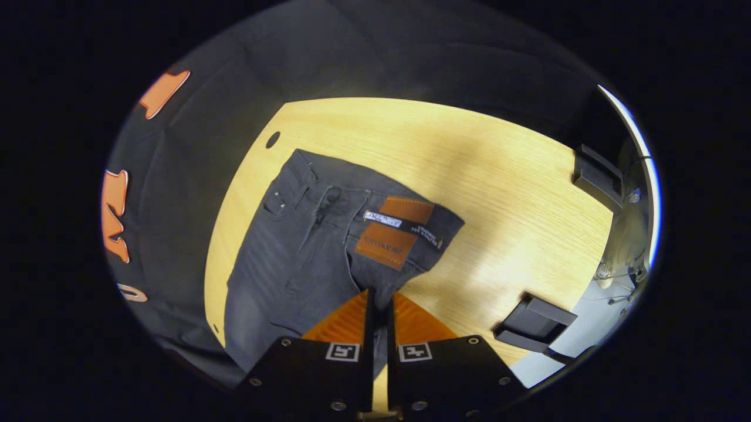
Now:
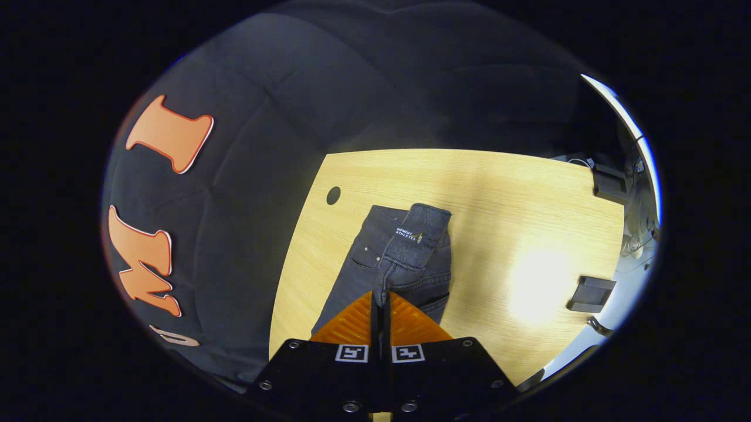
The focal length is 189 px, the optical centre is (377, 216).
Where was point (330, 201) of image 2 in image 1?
[267, 146]
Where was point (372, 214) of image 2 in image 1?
[292, 159]
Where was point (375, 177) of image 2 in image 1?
[311, 123]
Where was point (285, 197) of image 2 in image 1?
[232, 141]
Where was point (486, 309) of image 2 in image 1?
hidden
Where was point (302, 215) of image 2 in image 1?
[244, 161]
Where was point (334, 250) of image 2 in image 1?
[254, 196]
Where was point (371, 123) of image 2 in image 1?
[341, 78]
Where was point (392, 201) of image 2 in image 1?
[313, 147]
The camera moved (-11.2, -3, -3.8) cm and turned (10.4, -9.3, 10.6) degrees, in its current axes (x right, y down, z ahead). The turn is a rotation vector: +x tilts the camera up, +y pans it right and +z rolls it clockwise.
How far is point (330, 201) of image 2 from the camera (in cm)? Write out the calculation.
Same point in image 1: (267, 146)
Lens distortion: too large to triangulate
Estimated depth ≈ 51.4 cm
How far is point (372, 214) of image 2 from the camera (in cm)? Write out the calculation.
Same point in image 1: (292, 159)
Lens distortion: too large to triangulate
Estimated depth ≈ 39.8 cm
